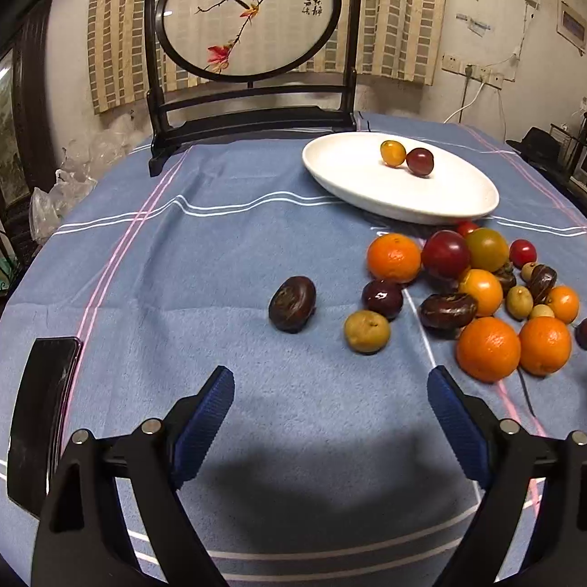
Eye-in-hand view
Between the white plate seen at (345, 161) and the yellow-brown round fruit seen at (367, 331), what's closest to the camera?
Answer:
The yellow-brown round fruit.
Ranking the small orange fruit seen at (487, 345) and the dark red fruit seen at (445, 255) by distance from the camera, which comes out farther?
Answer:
The dark red fruit.
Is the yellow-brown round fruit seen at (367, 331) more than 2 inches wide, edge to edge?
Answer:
No.
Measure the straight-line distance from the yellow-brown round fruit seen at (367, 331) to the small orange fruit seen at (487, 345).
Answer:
73 millimetres.
